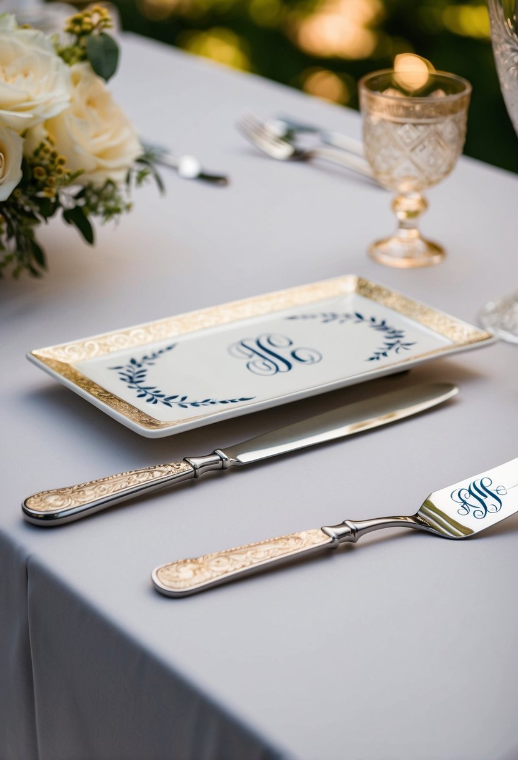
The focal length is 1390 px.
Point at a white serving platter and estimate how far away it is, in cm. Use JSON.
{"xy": [252, 354], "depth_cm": 89.7}
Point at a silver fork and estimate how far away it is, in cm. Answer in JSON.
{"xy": [295, 153], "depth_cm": 129.5}
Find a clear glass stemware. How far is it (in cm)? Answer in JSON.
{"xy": [412, 151], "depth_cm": 104.3}
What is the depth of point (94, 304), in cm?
100.3
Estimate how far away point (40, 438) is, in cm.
83.2
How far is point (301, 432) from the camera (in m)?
0.832
